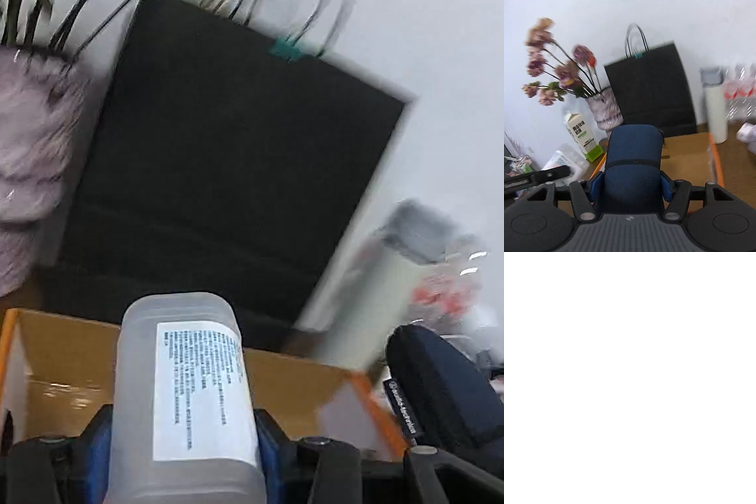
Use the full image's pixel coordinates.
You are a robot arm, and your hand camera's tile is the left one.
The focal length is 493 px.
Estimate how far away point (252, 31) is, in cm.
36.7
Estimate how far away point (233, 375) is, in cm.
13.7
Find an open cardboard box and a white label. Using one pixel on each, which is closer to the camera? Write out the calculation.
Open cardboard box: at (55, 384), depth ≈ 39.4 cm
White label: at (186, 423), depth ≈ 12.1 cm
Depths: 12.1 < 39.4
Answer: white label
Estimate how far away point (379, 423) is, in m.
0.405
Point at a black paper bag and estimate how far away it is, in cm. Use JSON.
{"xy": [225, 167], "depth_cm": 42.0}
